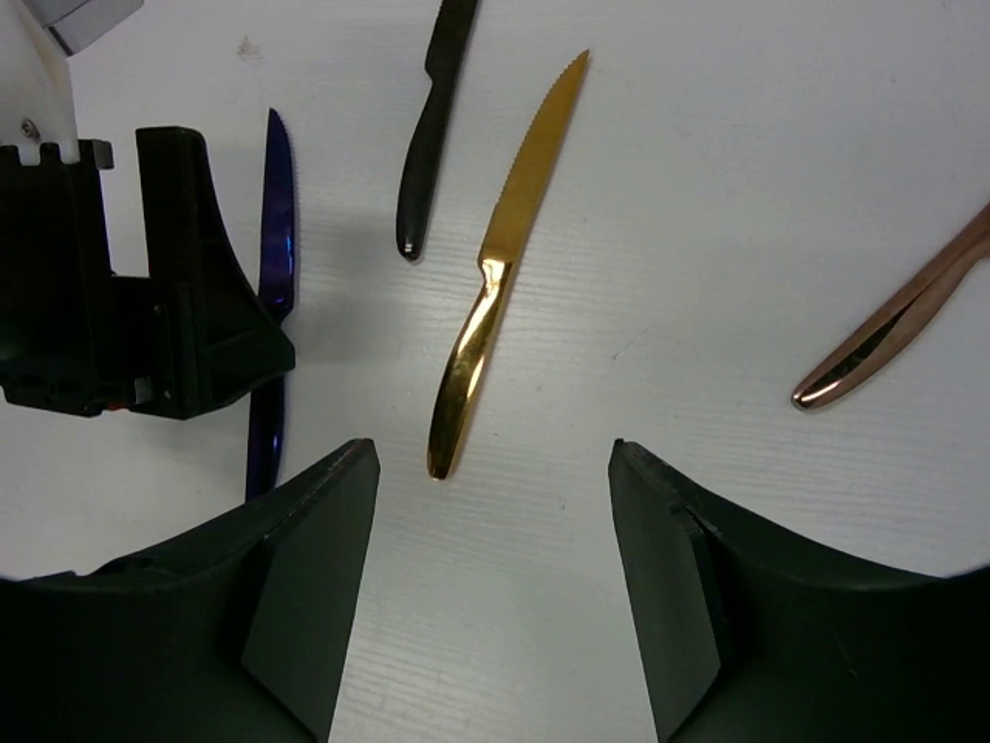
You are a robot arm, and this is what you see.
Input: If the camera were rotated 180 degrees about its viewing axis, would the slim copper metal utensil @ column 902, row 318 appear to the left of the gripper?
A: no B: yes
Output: B
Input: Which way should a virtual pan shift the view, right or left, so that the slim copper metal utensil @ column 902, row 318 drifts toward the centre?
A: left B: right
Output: B
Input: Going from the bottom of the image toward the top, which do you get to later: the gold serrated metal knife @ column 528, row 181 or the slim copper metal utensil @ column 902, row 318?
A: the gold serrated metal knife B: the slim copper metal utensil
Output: A
